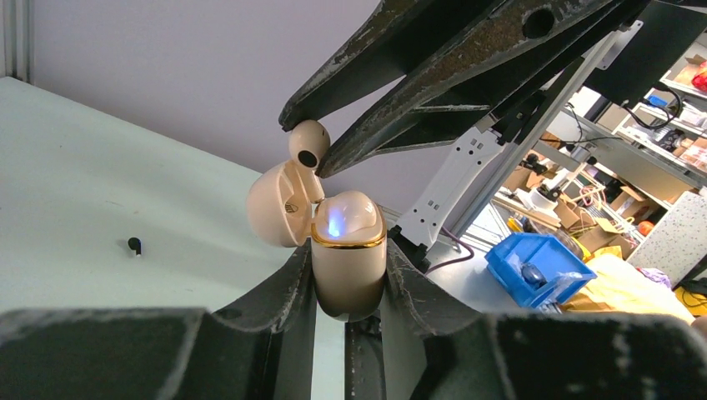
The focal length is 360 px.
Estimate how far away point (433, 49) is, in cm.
14.3
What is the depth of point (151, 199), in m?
0.586
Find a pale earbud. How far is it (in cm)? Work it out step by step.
Pixel: (310, 141)
Endpoints: (309, 120), (309, 197)
Size in the image = 197 - 120 = 77 px
True size ≈ 2.6 cm
Distance = focal length · true size / size in the image = 360 · 2.6 / 77 = 12.2 cm
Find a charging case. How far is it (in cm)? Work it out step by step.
Pixel: (349, 253)
Endpoints: (271, 169), (381, 293)
Size in the image = √((381 - 271)² + (293 - 169)²) = 166 px
True size ≈ 4.8 cm
Distance = focal length · true size / size in the image = 360 · 4.8 / 166 = 10.4 cm
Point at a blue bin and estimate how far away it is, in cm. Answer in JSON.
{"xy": [523, 249], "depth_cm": 94.7}
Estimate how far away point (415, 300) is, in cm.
8.4
